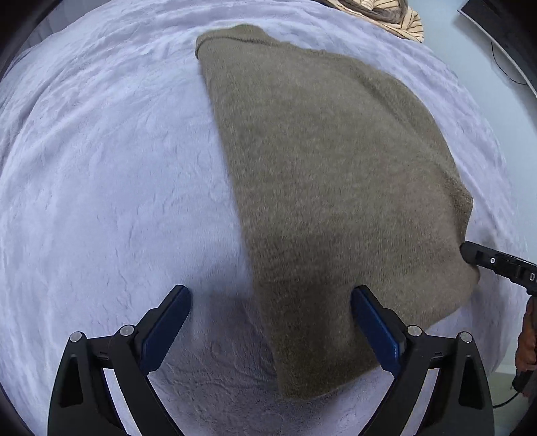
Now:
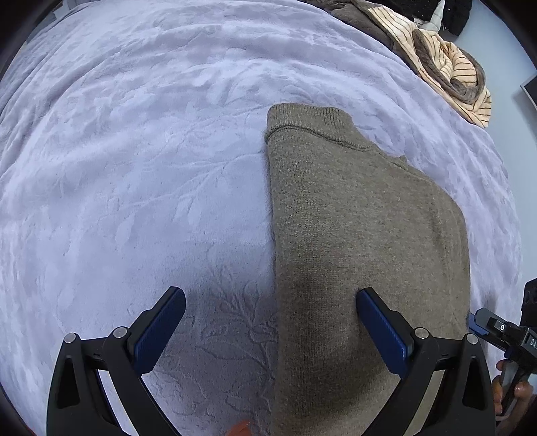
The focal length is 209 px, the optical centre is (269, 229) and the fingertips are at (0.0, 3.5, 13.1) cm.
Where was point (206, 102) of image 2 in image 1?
[152, 60]
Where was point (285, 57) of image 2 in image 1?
[210, 21]
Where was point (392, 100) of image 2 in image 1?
[307, 24]
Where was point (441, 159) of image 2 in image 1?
[368, 53]
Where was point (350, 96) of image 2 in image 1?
[267, 26]
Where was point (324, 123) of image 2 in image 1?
[237, 32]
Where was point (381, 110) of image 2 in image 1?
[296, 29]
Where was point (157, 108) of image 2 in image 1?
[115, 77]
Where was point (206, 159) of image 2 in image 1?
[157, 90]
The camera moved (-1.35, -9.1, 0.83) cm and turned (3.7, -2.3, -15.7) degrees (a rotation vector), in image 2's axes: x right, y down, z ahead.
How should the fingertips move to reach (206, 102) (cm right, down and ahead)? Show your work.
Match in image 1: (152, 60)
Lens distortion: too large to triangulate
Depth ≈ 15.2 cm
Right of the camera ≈ -5.5 cm
Down from the camera ≈ -11.2 cm
Offset = (right, down, depth) - fingertips = (-5.5, -11.2, 15.2) - (0.0, 3.5, 13.1) = (-5.5, -14.7, 2.1) cm
Between the fingers? no
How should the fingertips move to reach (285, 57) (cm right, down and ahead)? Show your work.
Match in image 1: (210, 21)
Lens distortion: too large to triangulate
Depth ≈ 17.8 cm
Right of the camera ≈ 1.9 cm
Down from the camera ≈ -19.8 cm
Offset = (right, down, depth) - fingertips = (1.9, -19.8, 17.8) - (0.0, 3.5, 13.1) = (1.9, -23.3, 4.7) cm
Between the fingers? no
